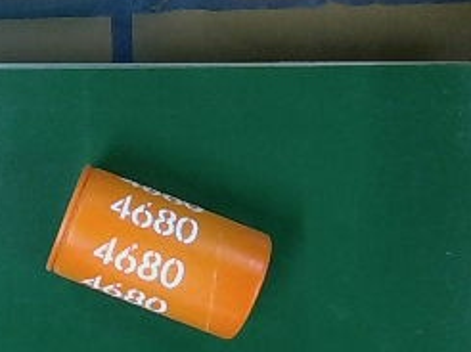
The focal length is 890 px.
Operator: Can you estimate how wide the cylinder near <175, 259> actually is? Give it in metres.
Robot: That'd be about 0.045m.
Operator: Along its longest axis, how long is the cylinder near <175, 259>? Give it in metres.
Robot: around 0.081m
